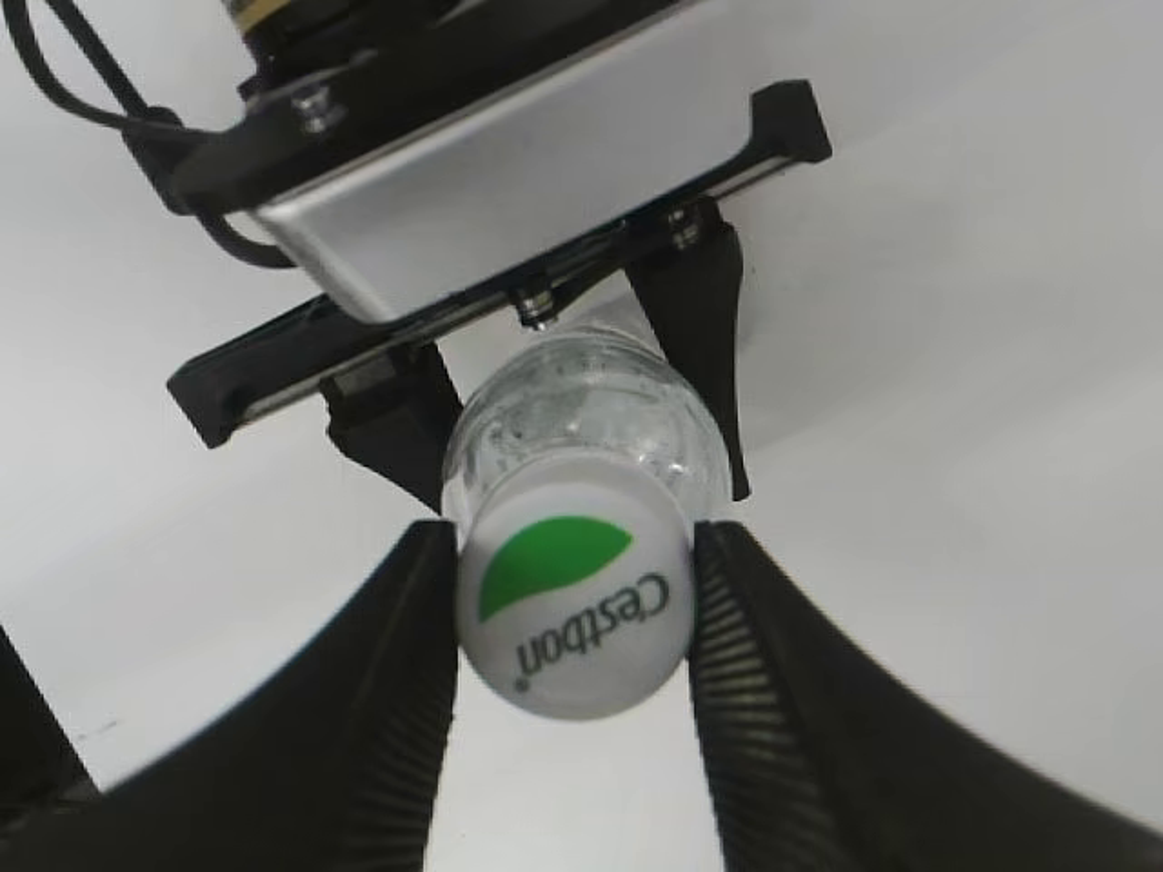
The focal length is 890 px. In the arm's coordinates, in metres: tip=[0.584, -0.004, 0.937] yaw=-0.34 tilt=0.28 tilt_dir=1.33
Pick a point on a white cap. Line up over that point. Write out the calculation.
White cap: at (573, 616)
Where the gripper would land: (577, 588)
Offset right in the image ≈ -0.001 m
Offset up in the image ≈ 0.001 m
Image right, in the arm's axes = (cos(yaw), sin(yaw)) = (cos(-0.34), sin(-0.34)) = (0.943, -0.333)
Image up, in the arm's axes = (-sin(yaw), cos(yaw)) = (0.333, 0.943)
Move = offset right · image right + offset up · image up = -0.001 · (0.943, -0.333) + 0.001 · (0.333, 0.943) = (-0.001, 0.001) m
New position = tip + move = (0.584, -0.004) + (-0.001, 0.001) = (0.583, -0.003) m
Length of the move = √((-0.001)² + 0.001²) = 0.001 m
Lined up to begin with (within 0.02 m)? 0.001 < 0.02, so yes
